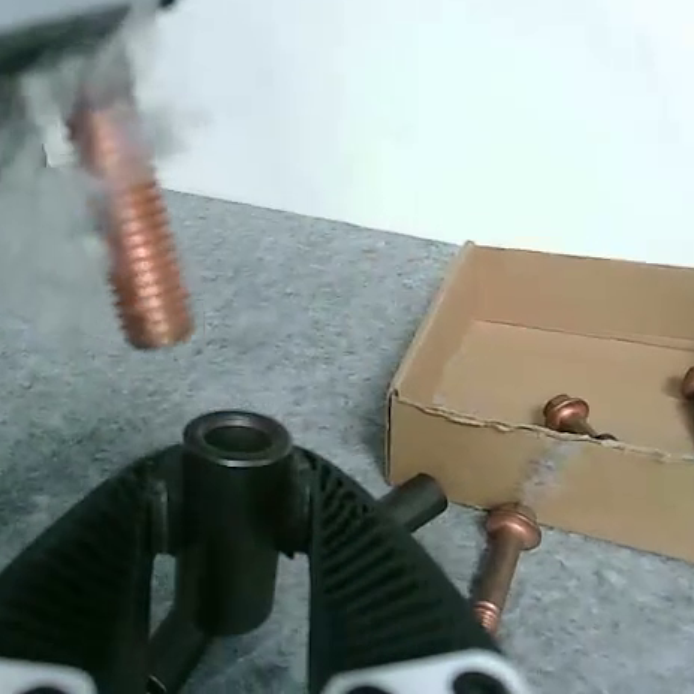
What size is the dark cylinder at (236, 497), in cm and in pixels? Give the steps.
True size ≈ 4.0 cm
Opposite edges: (230, 634), (240, 411)
Size in the image = √((240 − 230)² + (634 − 411)²) = 223 px
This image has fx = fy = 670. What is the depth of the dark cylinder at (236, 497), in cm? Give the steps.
Distance = focal length × true size / size in the image = 670 × 4.0 / 223 = 12.0 cm
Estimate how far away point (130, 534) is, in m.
0.100
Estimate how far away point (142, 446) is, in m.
0.332
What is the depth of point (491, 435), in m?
0.255
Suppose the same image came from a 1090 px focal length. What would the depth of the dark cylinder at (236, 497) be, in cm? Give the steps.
Distance = focal length × true size / size in the image = 1090 × 4.0 / 223 = 19.6 cm
